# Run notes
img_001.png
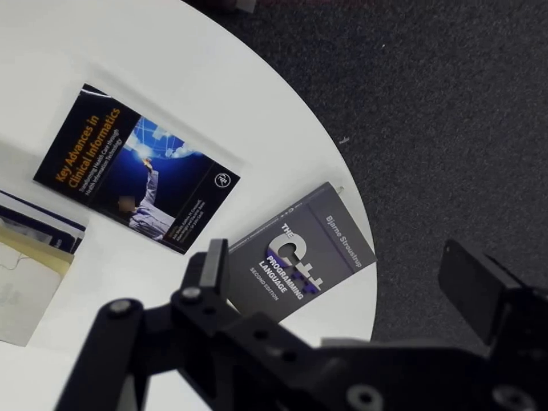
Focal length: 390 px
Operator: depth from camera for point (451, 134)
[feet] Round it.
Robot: About 5 ft.
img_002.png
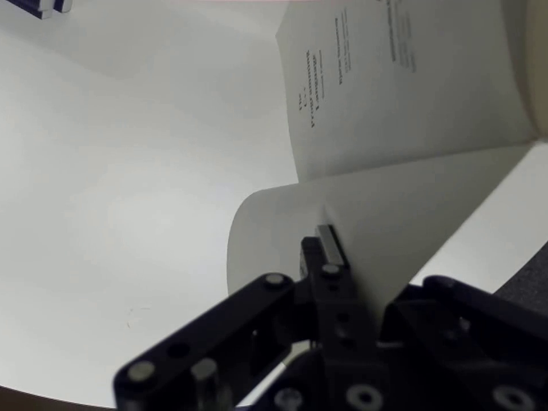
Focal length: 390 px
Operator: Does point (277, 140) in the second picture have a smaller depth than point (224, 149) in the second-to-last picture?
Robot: Yes.
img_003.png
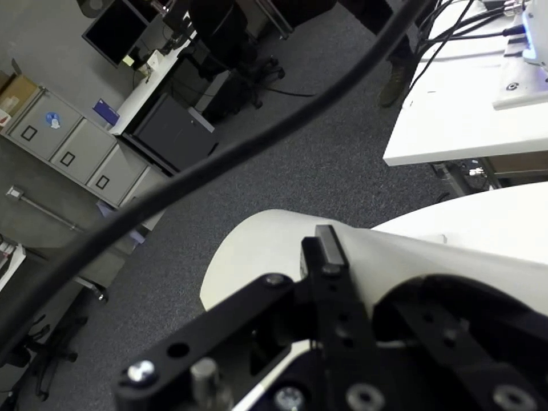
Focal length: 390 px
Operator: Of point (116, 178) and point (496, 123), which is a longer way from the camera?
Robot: Point (116, 178).
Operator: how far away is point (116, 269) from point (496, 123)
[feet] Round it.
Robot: About 11 ft.
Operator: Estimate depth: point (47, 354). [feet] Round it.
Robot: About 10 ft.
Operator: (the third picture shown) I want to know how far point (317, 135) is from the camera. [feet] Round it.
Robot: About 8 ft.
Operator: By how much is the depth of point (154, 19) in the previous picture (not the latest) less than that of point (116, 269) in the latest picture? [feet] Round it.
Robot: 10 ft.
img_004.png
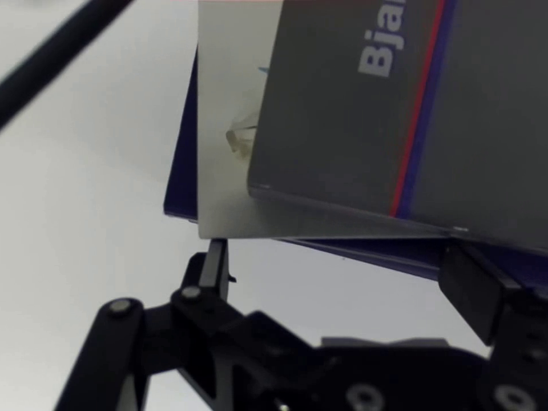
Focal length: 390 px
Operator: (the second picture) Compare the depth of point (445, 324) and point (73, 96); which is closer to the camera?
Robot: Point (445, 324).
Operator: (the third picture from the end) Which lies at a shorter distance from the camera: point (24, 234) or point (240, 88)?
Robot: Point (240, 88).
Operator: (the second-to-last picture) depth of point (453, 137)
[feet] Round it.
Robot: About 2 ft.
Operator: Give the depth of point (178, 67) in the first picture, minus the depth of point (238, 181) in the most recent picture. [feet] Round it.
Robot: 1 ft.
